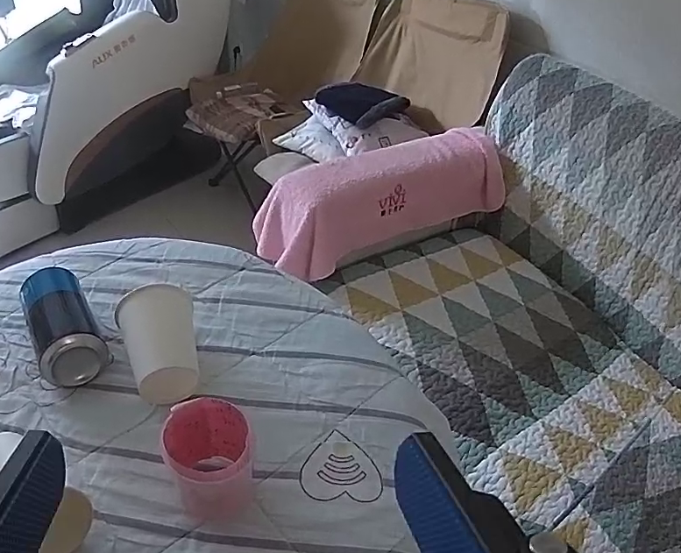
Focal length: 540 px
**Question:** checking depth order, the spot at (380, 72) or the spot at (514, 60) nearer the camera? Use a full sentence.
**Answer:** The spot at (380, 72) and the spot at (514, 60) differ in depth, and the closer of them is the spot at (514, 60).

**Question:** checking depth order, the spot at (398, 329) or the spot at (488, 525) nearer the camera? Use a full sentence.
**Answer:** The spot at (398, 329) and the spot at (488, 525) differ in depth, and the closer of them is the spot at (488, 525).

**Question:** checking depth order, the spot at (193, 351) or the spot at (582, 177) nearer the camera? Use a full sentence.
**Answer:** The spot at (193, 351) and the spot at (582, 177) differ in depth, and the closer of them is the spot at (193, 351).

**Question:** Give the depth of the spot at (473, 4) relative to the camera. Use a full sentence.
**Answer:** Looking through the camera, the spot at (473, 4) is about 142.3 centimeters away.

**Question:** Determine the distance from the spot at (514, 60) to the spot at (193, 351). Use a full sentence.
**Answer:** The distance from the spot at (514, 60) to the spot at (193, 351) is 133.7 centimeters.

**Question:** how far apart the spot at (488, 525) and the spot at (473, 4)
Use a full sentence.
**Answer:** The spot at (488, 525) and the spot at (473, 4) sit about 162.1 centimeters from each other.

